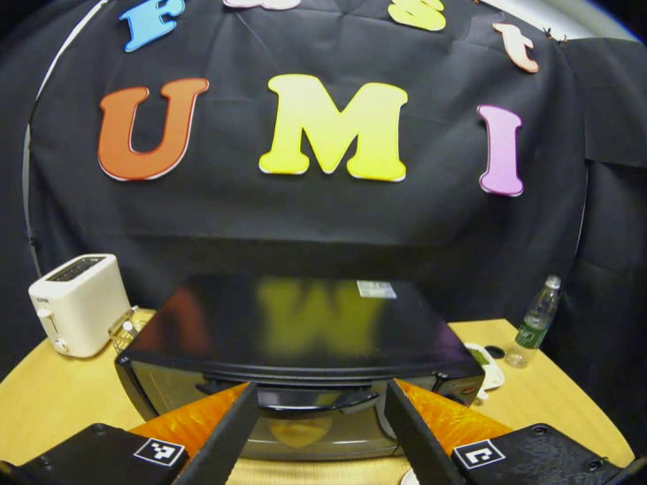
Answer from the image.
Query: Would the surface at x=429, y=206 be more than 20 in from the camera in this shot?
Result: yes
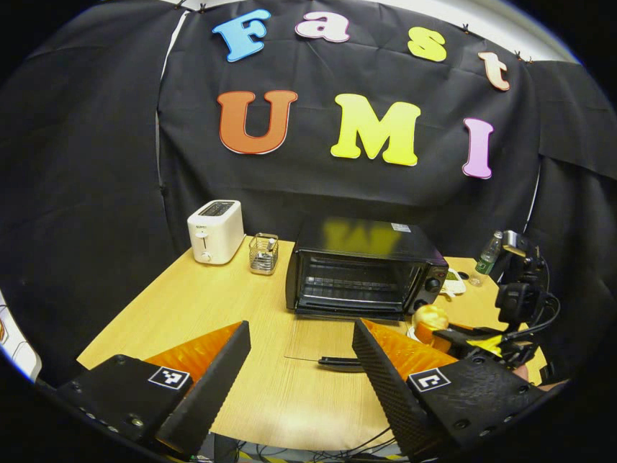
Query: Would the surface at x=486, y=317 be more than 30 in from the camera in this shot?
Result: no
